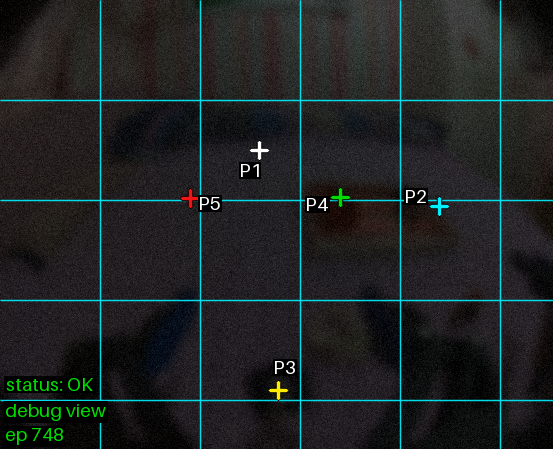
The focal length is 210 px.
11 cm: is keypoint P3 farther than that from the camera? yes
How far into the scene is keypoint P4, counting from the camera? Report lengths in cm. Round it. 41 cm
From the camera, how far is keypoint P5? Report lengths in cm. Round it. 55 cm
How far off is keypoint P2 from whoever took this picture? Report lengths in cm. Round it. 48 cm
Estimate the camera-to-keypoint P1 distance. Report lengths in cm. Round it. 90 cm
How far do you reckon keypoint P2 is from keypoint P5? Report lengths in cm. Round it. 72 cm
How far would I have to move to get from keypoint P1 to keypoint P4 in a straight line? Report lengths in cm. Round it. 60 cm
